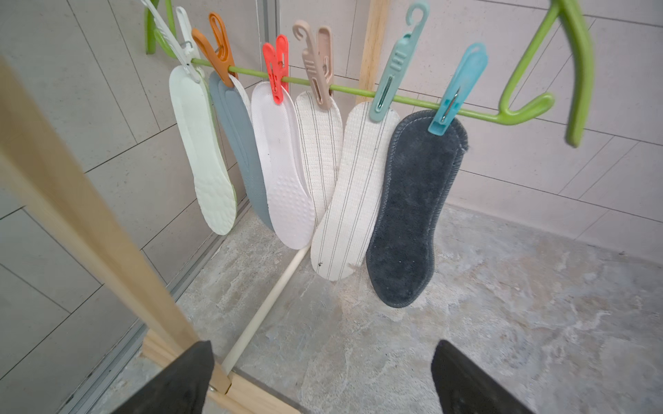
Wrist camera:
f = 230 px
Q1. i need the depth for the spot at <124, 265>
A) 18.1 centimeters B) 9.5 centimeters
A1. B

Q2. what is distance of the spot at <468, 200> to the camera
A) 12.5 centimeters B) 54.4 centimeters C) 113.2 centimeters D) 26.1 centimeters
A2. B

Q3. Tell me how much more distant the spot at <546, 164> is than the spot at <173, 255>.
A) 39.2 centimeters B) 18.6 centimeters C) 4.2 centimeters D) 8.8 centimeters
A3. D

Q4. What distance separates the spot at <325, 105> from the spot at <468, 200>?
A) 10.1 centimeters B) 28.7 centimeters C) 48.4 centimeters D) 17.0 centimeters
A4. C

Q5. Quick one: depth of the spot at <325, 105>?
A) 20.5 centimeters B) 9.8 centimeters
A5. A

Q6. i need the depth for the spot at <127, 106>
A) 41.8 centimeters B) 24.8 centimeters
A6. B

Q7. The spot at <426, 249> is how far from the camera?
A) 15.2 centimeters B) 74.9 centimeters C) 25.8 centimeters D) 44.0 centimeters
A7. C

